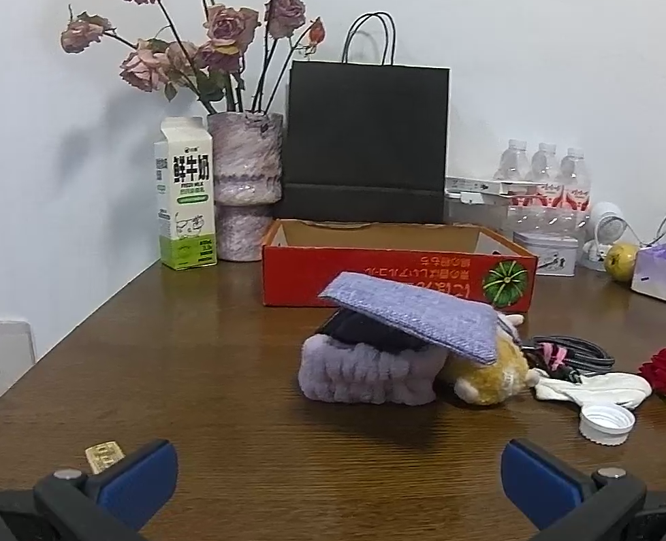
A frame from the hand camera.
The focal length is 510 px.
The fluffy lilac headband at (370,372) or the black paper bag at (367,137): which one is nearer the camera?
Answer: the fluffy lilac headband
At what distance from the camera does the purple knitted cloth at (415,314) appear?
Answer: 26.2 cm
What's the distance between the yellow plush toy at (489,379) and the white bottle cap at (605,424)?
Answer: 9.1 cm
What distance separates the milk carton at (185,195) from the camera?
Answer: 74.0 cm
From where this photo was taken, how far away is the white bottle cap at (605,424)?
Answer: 30.3 cm
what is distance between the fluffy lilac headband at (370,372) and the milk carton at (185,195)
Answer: 50.6 cm
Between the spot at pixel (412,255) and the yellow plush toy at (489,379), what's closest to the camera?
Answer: the yellow plush toy at (489,379)
